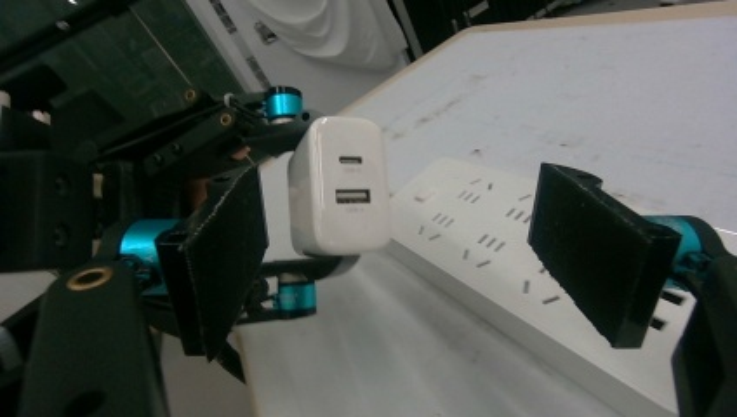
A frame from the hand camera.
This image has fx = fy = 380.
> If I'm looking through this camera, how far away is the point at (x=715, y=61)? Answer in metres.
0.293 metres
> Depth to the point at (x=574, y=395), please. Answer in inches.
6.5 inches
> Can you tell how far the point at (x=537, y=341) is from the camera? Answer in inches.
6.9 inches
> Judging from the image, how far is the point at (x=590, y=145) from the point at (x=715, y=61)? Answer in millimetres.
122 millimetres
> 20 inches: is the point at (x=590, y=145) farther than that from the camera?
No
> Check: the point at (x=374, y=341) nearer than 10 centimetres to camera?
No
